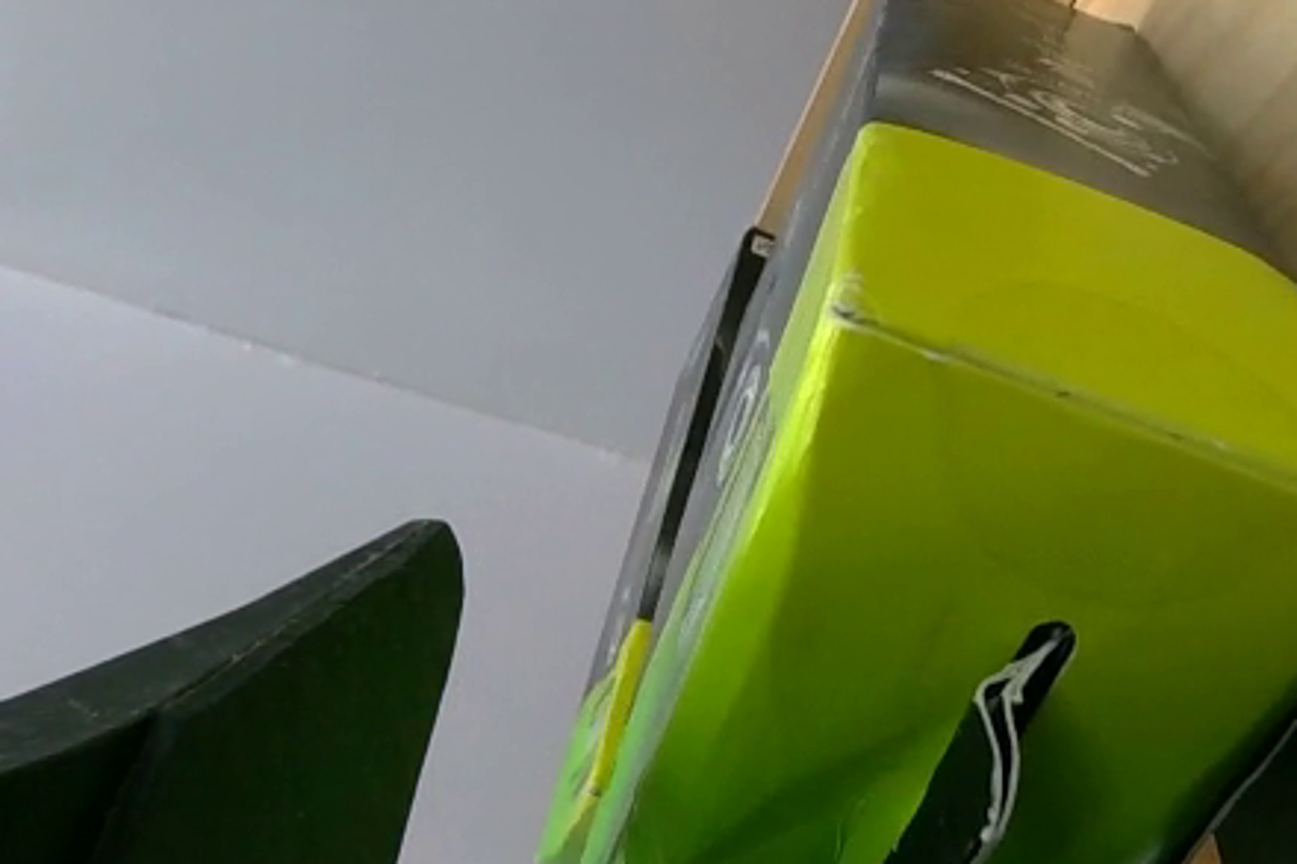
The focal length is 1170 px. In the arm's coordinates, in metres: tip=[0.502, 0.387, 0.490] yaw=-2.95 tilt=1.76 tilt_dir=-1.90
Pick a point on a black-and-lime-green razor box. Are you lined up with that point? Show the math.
Black-and-lime-green razor box: at (1036, 390)
Where the gripper would land if lowered straight down: (1162, 659)
Gap right in the picture ≈ 0.043 m (as if seen from straight overhead; perspective puts the point's pixel left of the landing spot)
Gap up in the picture ≈ -0.061 m (as if seen from straight overhead; perspective puts the point's pixel above the landing spot)
Picture right, in the arm's axes = (cos(yaw), sin(yaw)) = (cos(-2.95), sin(-2.95)) = (-0.982, -0.190)
Picture up, in the arm's axes = (-sin(yaw), cos(yaw)) = (0.190, -0.982)
Move = gap right * picture right + gap up * picture up = 0.043 * (-0.982, -0.190) + (-0.061) * (0.190, -0.982) = (-0.054, 0.052) m
Goal = tip + move = (0.502, 0.387) + (-0.054, 0.052) = (0.448, 0.439) m
Distance to move = sqrt((-0.054)^2 + 0.052^2) = 0.075 m
Lined up (within 0.02 m)? 0.075 >= 0.02, so no
